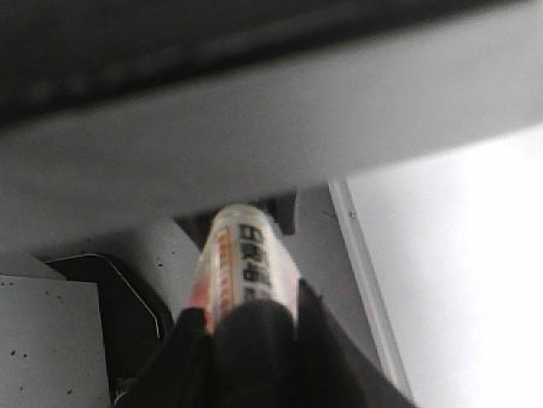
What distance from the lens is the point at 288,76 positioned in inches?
3.50

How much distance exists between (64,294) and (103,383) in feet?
0.478

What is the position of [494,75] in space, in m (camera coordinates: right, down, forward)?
(0.058, -0.033, 0.157)

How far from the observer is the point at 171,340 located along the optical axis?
0.098m

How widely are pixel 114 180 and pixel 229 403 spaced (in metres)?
0.043

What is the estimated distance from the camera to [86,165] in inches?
3.84

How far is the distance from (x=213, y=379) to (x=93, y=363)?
31.86 inches

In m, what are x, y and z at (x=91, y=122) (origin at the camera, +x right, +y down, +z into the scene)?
(-0.027, -0.012, 0.087)

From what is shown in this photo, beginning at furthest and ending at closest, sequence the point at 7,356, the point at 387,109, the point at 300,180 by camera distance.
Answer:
1. the point at 7,356
2. the point at 300,180
3. the point at 387,109

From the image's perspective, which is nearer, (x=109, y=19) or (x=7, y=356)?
(x=109, y=19)

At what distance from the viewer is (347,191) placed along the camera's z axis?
0.442 m

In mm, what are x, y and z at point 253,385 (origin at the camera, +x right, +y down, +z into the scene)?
(-3, 27, 88)

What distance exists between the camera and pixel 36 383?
68.0cm

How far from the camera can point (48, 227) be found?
0.116 meters

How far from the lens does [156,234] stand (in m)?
1.174

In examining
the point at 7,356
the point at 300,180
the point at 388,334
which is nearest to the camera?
the point at 300,180

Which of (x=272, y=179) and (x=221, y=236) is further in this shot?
(x=221, y=236)

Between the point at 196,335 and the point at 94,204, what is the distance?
0.033m

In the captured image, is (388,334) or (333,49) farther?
(388,334)

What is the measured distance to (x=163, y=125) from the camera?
3.61 inches

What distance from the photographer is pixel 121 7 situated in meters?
0.081

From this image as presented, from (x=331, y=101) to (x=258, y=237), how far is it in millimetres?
56

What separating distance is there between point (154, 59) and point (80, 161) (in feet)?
0.078
